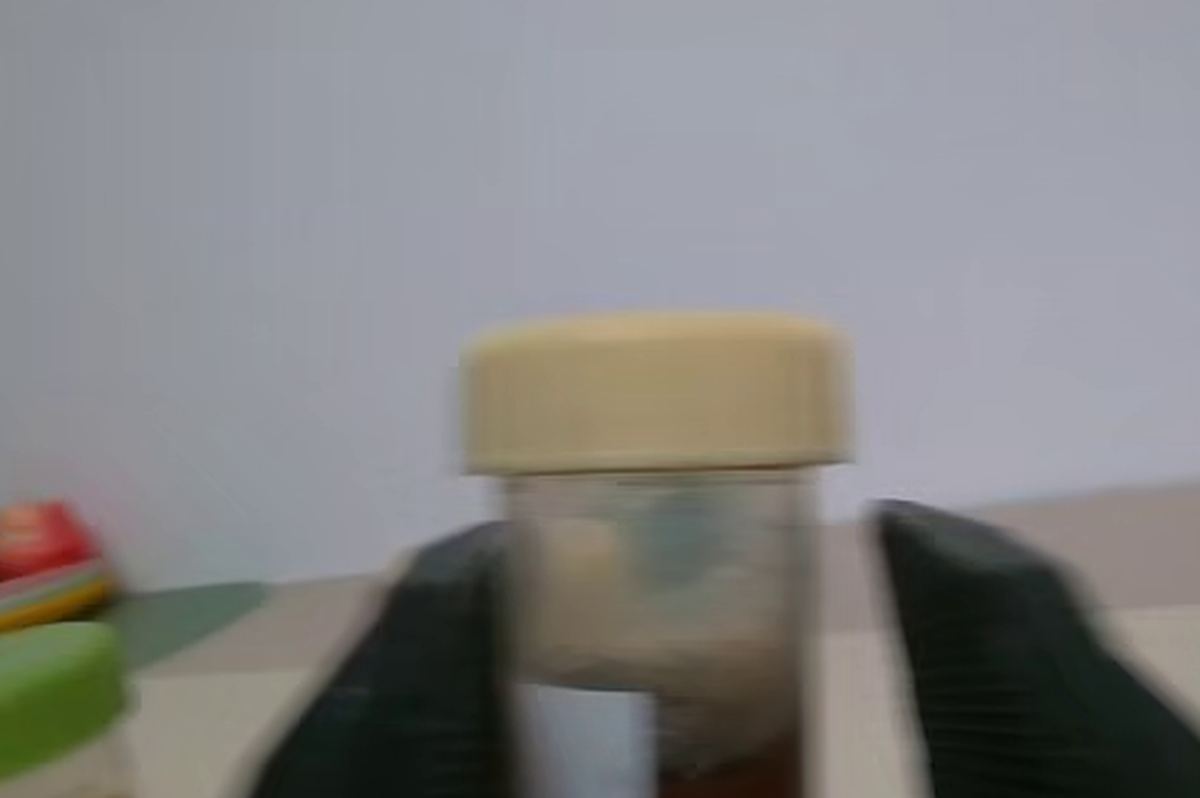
Q: Does the cream cap @ (621, 392) measure less than 1 in from side to side? True or false?
A: True
Q: Give the depth of the cream cap @ (621, 392) relative to the camera. Use inches.
A: 3
